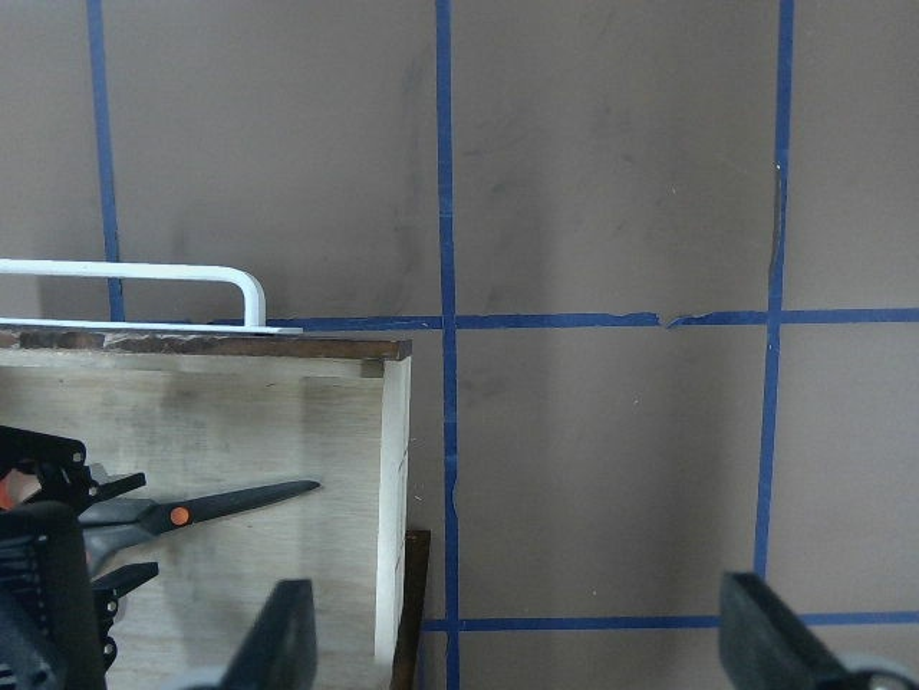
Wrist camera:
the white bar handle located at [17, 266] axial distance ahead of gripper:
0.189 m
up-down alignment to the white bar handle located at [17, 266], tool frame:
Up by 0.082 m
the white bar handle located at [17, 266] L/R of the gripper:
Left
